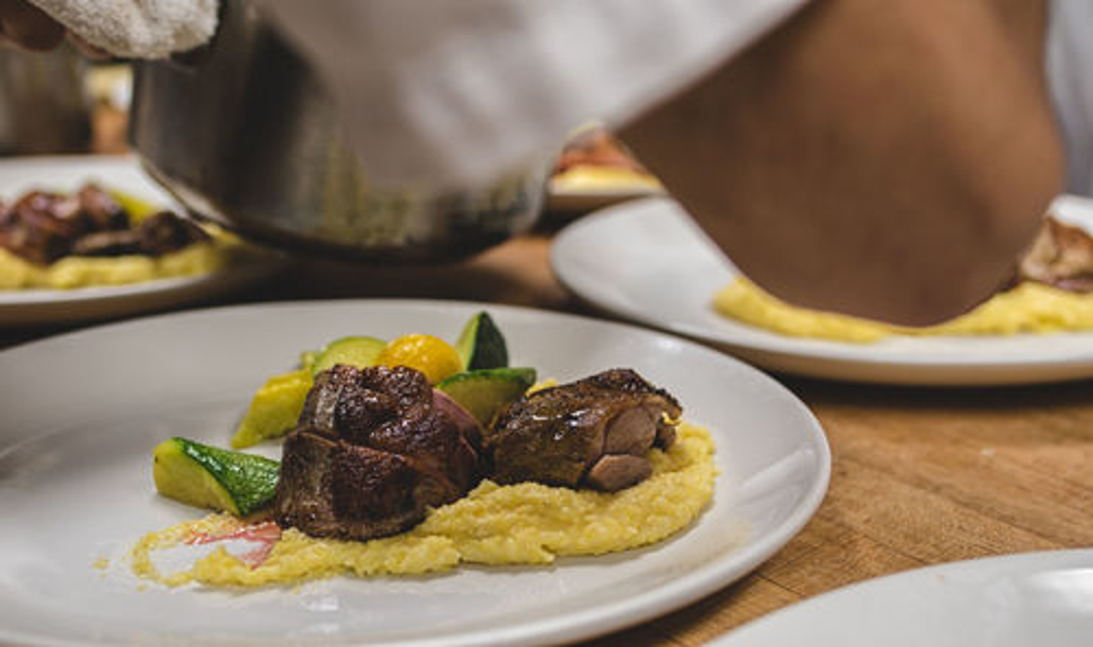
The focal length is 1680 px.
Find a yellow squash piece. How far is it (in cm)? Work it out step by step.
Pixel: (422, 357)
Opposite edges: (383, 350), (462, 363)
Size in the image = √((462 − 383)² + (363 − 350)²) = 80 px
Real size ≈ 2.6 cm
Distance from the camera = focal length × real size / size in the image = 1680 × 2.6 / 80 = 54.6 cm
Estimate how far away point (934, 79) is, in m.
0.34
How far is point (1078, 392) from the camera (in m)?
0.59
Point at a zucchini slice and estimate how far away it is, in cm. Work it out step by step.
Pixel: (215, 477)
Opposite edges: (154, 464), (276, 490)
Size in the image = √((276 − 154)² + (490 − 464)²) = 125 px
Real size ≈ 3.7 cm
Distance from the camera = focal length × real size / size in the image = 1680 × 3.7 / 125 = 49.7 cm
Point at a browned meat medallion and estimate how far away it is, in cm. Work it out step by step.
Pixel: (374, 455)
Opposite edges: (278, 492), (471, 416)
Size in the image = √((471 − 278)² + (492 − 416)²) = 207 px
Real size ≈ 5.9 cm
Distance from the camera = focal length × real size / size in the image = 1680 × 5.9 / 207 = 47.9 cm
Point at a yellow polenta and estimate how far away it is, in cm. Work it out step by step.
Pixel: (475, 527)
Opposite edges: (134, 571), (711, 492)
Size in the image = √((711 − 134)² + (571 − 492)²) = 582 px
Real size ≈ 16.1 cm
Distance from the camera = focal length × real size / size in the image = 1680 × 16.1 / 582 = 46.5 cm
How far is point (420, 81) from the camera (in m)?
0.32
